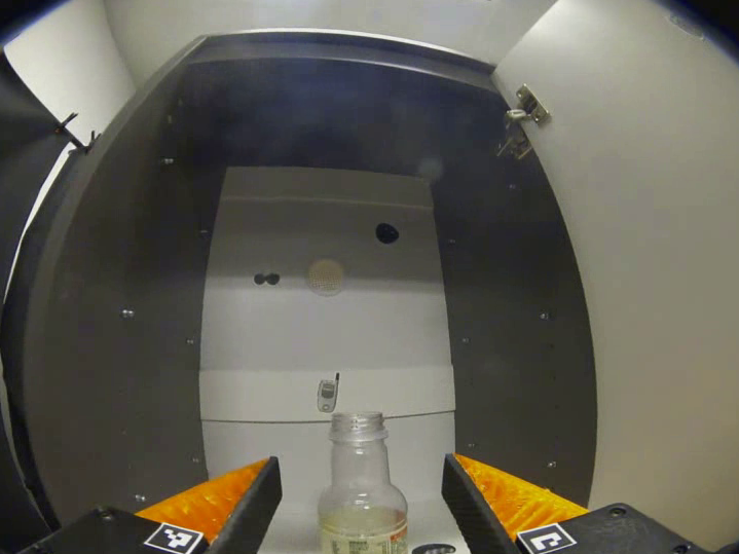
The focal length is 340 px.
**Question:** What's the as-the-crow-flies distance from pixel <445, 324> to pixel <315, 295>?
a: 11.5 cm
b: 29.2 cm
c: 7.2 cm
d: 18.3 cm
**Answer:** d

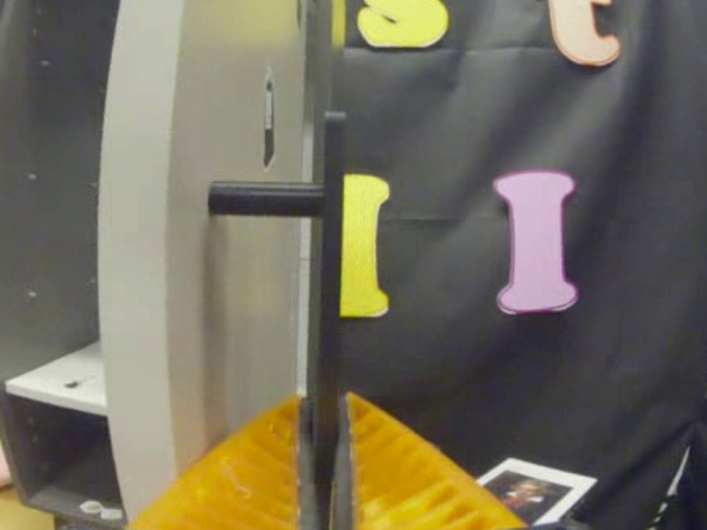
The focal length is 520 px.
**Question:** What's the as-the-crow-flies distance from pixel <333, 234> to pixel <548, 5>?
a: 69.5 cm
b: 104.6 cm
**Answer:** b

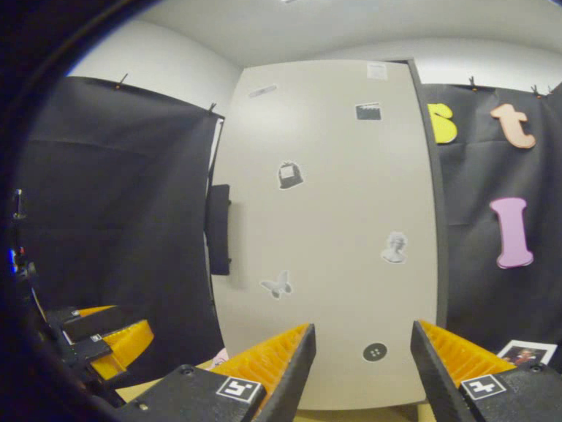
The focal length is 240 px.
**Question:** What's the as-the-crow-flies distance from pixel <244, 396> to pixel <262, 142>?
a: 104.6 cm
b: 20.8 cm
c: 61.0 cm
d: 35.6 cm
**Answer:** d

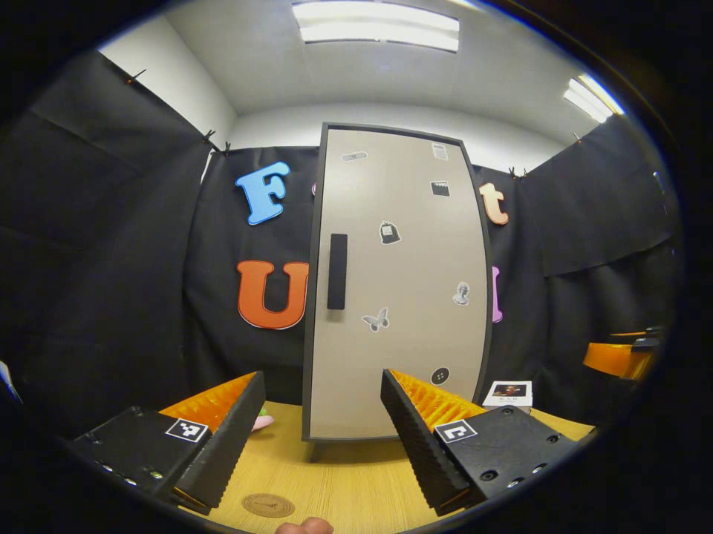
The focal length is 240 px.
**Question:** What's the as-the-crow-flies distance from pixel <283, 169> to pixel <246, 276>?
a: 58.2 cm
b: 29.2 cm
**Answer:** a

